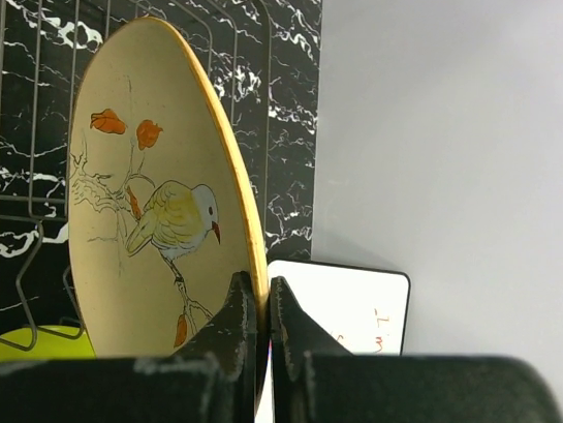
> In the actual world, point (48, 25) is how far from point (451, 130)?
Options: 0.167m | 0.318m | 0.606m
0.606m
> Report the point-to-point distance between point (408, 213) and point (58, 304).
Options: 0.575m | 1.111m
0.575m
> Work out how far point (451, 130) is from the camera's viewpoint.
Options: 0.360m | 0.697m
0.697m
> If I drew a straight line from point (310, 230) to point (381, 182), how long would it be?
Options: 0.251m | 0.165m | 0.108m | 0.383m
0.165m
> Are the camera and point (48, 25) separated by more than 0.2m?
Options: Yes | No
Yes
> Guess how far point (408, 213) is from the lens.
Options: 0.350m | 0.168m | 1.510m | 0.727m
0.727m
